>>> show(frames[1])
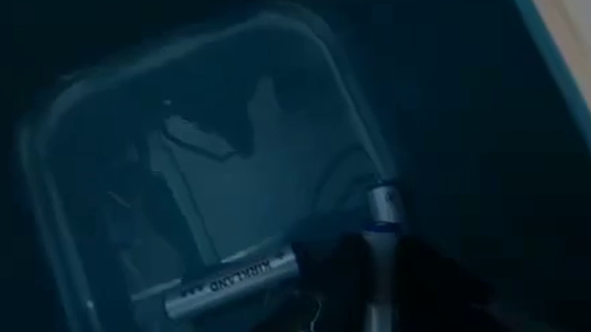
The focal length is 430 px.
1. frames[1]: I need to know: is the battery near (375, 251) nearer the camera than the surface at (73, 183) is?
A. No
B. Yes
B
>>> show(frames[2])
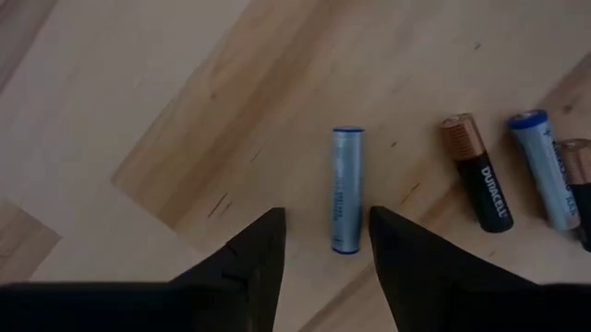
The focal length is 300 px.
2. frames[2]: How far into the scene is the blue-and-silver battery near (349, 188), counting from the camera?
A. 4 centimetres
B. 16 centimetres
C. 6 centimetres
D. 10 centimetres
D
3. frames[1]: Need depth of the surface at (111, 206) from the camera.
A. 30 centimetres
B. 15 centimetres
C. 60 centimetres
B
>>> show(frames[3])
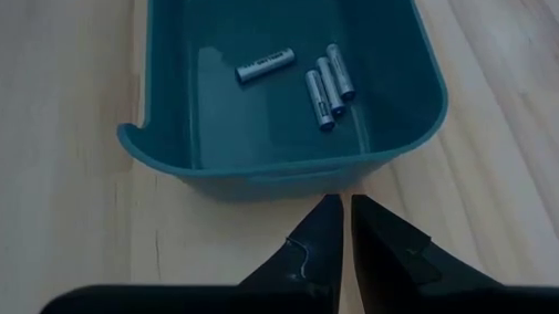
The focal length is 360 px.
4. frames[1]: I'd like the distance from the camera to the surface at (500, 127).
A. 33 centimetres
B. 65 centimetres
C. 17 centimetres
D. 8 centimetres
D
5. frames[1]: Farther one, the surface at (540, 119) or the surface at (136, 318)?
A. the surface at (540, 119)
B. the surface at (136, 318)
B
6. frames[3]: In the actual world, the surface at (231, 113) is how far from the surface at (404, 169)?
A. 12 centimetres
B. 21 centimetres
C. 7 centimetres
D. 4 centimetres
A
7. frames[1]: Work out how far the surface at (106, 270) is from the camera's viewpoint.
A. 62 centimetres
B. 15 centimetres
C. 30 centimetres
B
